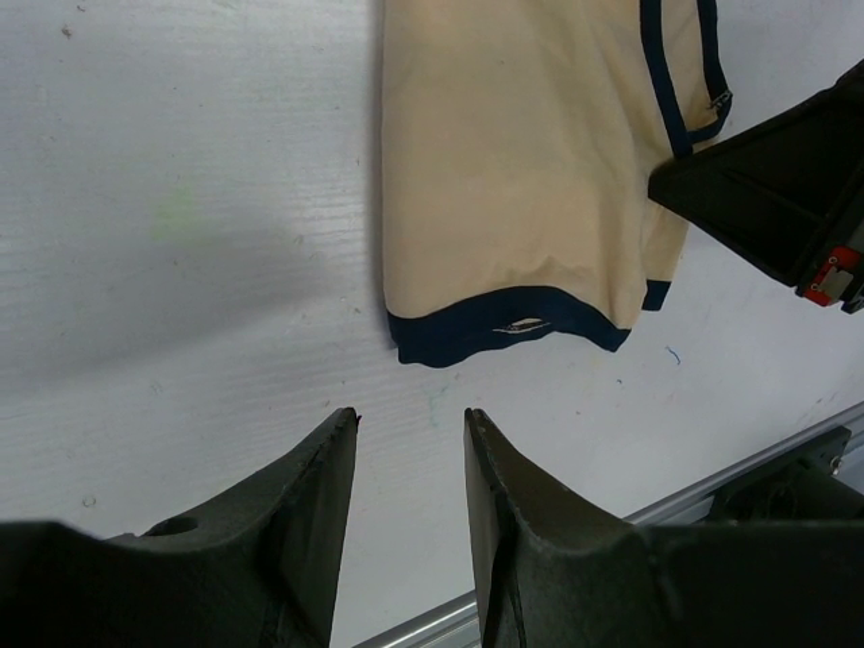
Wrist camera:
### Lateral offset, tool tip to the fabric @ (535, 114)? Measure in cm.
4.4 right

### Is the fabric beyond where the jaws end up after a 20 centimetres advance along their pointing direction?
no

